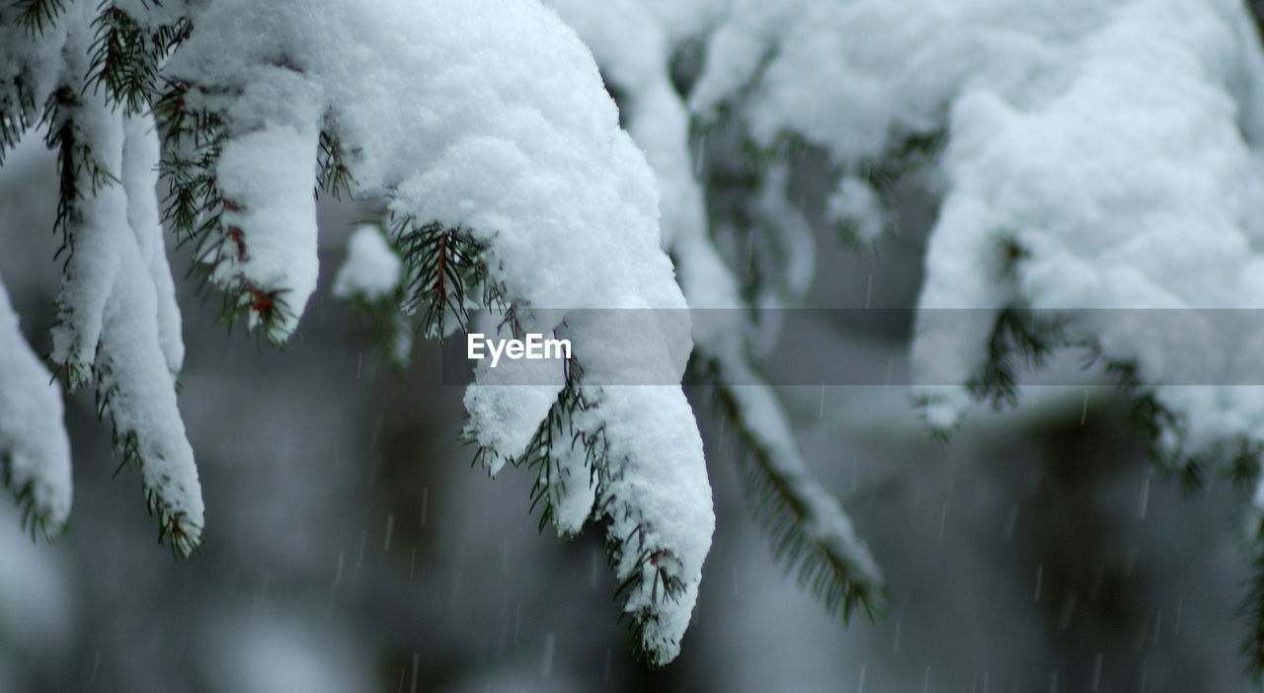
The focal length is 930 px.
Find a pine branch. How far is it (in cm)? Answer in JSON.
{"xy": [623, 550], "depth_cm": 31.8}
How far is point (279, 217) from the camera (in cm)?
28.9
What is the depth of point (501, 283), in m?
0.312
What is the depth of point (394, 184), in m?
0.318
